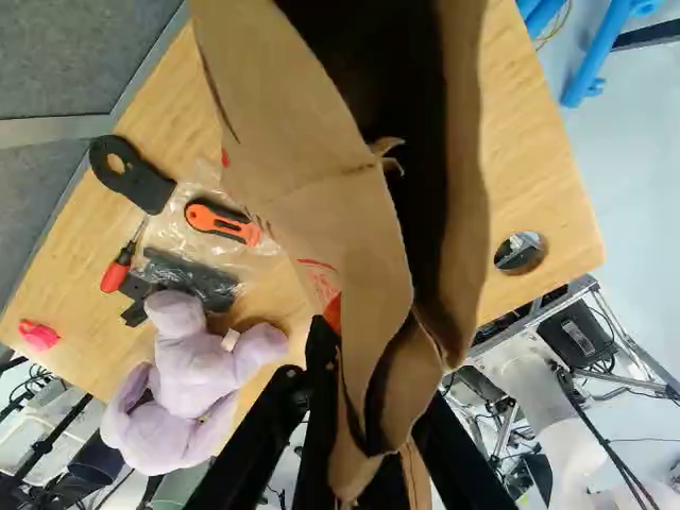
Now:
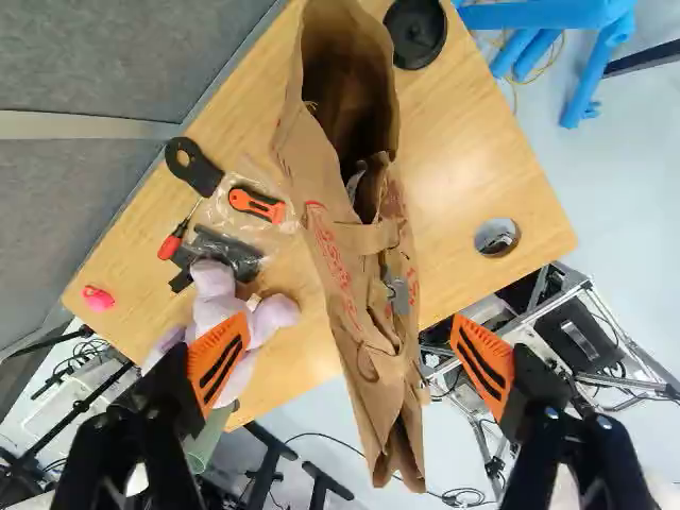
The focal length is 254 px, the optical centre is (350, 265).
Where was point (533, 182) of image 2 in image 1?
[570, 191]
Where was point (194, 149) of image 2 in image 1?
[130, 152]
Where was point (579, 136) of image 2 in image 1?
[580, 117]
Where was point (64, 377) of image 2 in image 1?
[23, 403]
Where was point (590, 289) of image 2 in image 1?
[597, 291]
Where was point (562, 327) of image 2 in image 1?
[563, 327]
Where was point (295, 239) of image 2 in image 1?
[279, 262]
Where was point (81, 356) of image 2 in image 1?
[39, 377]
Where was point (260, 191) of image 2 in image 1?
[228, 205]
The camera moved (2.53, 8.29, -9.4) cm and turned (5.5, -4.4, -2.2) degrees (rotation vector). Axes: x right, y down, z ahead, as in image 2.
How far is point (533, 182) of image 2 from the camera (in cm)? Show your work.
Same point in image 1: (570, 191)
Lens distortion: small
Corrected for the turn = (570, 191) rotated by (-5.5, 4.4, 2.2) degrees = (603, 222)
Disparity in x = 603 − 533 = 70 px
Pixels from centre = 603 − 350 = 253 px
Depth = (focal length × move right − pixels from centre × move ahead) / disparity = (254 × 2.53 − 253 × (-9.4)) / 70 = (642.62 − (-2378.2)) / 70 = 3020.82 / 70 = 43.2 cm
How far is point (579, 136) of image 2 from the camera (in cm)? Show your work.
Same point in image 1: (580, 117)
Lens distortion: small
Corrected for the turn = (580, 117) rotated by (-5.5, 4.4, 2.2) degrees = (611, 148)
Disparity in x = 611 − 579 = 32 px
Pixels from centre = 611 − 350 = 261 px
Depth = (focal length × move right − pixels from centre × move ahead) / disparity = (254 × 2.53 − 261 × (-9.4)) / 32 = (642.62 − (-2453.4)) / 32 = 3096.02 / 32 = 96.8 cm
